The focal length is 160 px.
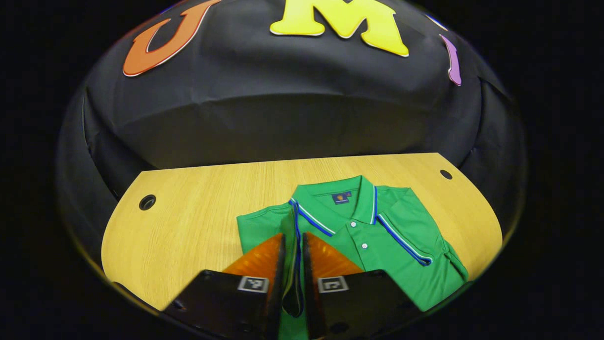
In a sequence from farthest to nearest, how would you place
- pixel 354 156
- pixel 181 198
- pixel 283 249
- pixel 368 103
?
1. pixel 354 156
2. pixel 368 103
3. pixel 181 198
4. pixel 283 249

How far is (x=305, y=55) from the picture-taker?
229 mm

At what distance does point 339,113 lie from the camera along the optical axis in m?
0.317

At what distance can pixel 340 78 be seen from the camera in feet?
0.873

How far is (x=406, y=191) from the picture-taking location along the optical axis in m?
0.269

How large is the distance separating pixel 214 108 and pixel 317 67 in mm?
224

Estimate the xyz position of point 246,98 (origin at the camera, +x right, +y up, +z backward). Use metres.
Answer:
(-0.106, 0.159, -0.265)

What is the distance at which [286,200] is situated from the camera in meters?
0.257

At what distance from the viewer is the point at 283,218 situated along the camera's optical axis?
22.3 centimetres

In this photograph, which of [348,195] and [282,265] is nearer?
[282,265]

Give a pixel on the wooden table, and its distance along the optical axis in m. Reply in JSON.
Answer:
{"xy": [194, 219], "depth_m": 0.203}

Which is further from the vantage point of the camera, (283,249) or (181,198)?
(181,198)

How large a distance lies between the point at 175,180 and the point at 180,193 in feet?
0.204

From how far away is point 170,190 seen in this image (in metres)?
0.253

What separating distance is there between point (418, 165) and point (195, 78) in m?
0.606

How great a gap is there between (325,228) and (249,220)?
0.114 metres

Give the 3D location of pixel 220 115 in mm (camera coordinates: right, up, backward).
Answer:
(-165, 128, -274)

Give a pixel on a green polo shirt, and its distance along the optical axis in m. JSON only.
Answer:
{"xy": [363, 229], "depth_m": 0.201}

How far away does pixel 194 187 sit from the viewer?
269 mm
